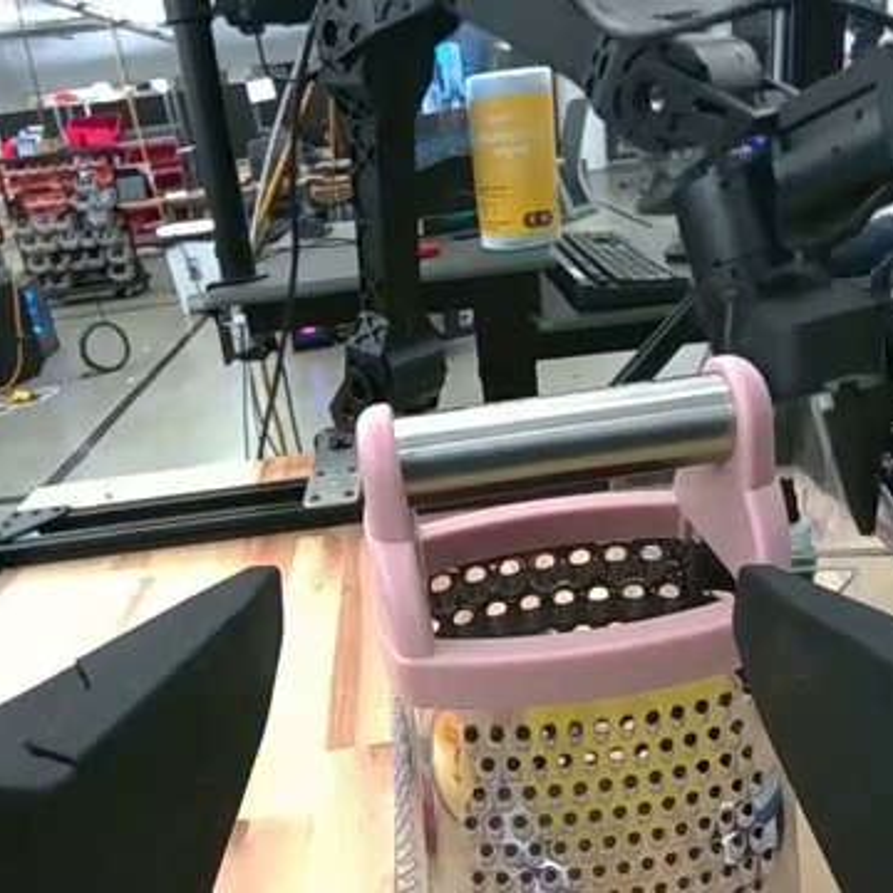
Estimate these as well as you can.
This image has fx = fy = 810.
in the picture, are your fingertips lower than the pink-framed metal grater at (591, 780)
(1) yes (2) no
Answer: (2) no
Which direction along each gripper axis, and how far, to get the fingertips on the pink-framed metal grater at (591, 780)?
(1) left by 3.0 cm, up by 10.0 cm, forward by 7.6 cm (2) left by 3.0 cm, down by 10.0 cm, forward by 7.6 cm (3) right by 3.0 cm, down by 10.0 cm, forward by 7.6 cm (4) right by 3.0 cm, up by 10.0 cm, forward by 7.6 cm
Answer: (3) right by 3.0 cm, down by 10.0 cm, forward by 7.6 cm
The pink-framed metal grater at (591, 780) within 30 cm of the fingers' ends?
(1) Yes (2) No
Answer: (1) Yes
